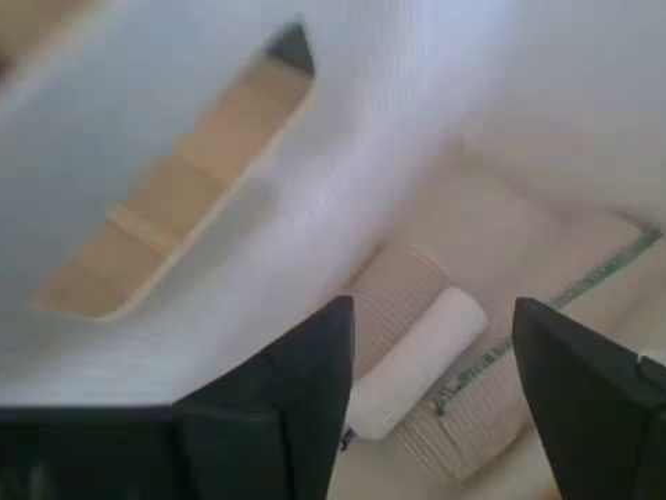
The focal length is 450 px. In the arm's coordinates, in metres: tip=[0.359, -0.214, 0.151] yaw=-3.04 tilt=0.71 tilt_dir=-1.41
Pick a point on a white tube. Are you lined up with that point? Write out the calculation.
White tube: at (415, 357)
Where the gripper would land, going straight down: (427, 369)
Offset right in the picture ≈ -0.005 m
Offset up in the picture ≈ 0.006 m
Picture right, in the arm's axes = (cos(yaw), sin(yaw)) = (cos(-3.04), sin(-3.04)) = (-0.995, -0.101)
Picture up, in the arm's axes = (-sin(yaw), cos(yaw)) = (0.101, -0.995)
Move = offset right × picture right + offset up × picture up = -0.005 × (-0.995, -0.101) + 0.006 × (0.101, -0.995) = (0.006, -0.005) m
Target = tip + move = (0.359, -0.214) + (0.006, -0.005) = (0.365, -0.219) m
Distance to move = √(0.006² + (-0.005)²) = 0.008 m
Lined up (within 0.02 m)? 0.008 < 0.02, so yes
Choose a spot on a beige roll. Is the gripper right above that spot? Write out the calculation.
Beige roll: at (408, 278)
Where the gripper would land, going straight down: (427, 369)
Offset right in the picture ≈ -0.008 m
Offset up in the picture ≈ 0.048 m
Picture right, in the arm's axes = (cos(yaw), sin(yaw)) = (cos(-3.04), sin(-3.04)) = (-0.995, -0.101)
Picture up, in the arm's axes = (-sin(yaw), cos(yaw)) = (0.101, -0.995)
Move = offset right × picture right + offset up × picture up = -0.008 × (-0.995, -0.101) + 0.048 × (0.101, -0.995) = (0.013, -0.047) m
Target = tip + move = (0.359, -0.214) + (0.013, -0.047) = (0.372, -0.261) m
Distance to move = √(0.013² + (-0.047)²) = 0.049 m
Lined up (within 0.02 m)? 0.049 ≥ 0.02, so no
